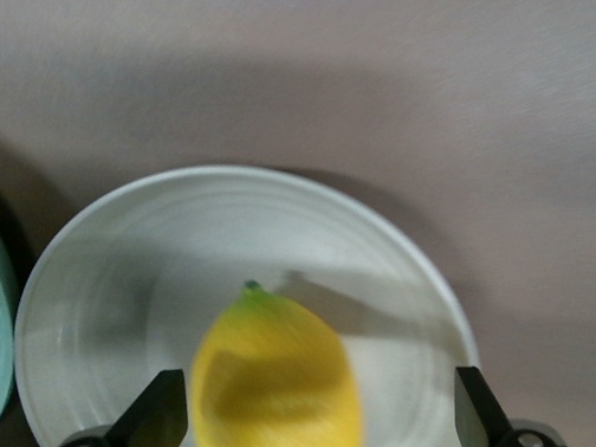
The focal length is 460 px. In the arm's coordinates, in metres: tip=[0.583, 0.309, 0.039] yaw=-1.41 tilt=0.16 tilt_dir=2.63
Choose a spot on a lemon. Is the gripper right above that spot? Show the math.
Lemon: pixel (276, 413)
Spot straight below the gripper: (321, 374)
Error right in the picture ≈ -0.013 m
Error up in the picture ≈ -0.004 m
Picture right, in the arm's axes = (cos(yaw), sin(yaw)) = (cos(-1.41), sin(-1.41)) = (0.160, -0.987)
Picture up, in the arm's axes = (-sin(yaw), cos(yaw)) = (0.987, 0.160)
Move = error right × picture right + error up × picture up = -0.013 × (0.160, -0.987) + (-0.004) × (0.987, 0.160) = (-0.006, 0.012) m
New position = tip + move = (0.583, 0.309) + (-0.006, 0.012) = (0.577, 0.321) m
Distance to move = √((-0.006)² + 0.012²) = 0.013 m
Lined up (within 0.02 m)? 0.013 < 0.02, so yes
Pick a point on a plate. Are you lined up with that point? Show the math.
Plate: pixel (124, 295)
Spot straight below the gripper: (321, 374)
Error right in the picture ≈ -0.091 m
Error up in the picture ≈ 0.015 m
Picture right, in the arm's axes = (cos(yaw), sin(yaw)) = (cos(-1.41), sin(-1.41)) = (0.160, -0.987)
Picture up, in the arm's axes = (-sin(yaw), cos(yaw)) = (0.987, 0.160)
Move = error right × picture right + error up × picture up = -0.091 × (0.160, -0.987) + 0.015 × (0.987, 0.160) = (0.000, 0.092) m
New position = tip + move = (0.583, 0.309) + (0.000, 0.092) = (0.583, 0.401) m
Distance to move = √(0.000² + 0.092²) = 0.092 m
Lined up (within 0.02 m)? 0.092 ≥ 0.02, so no
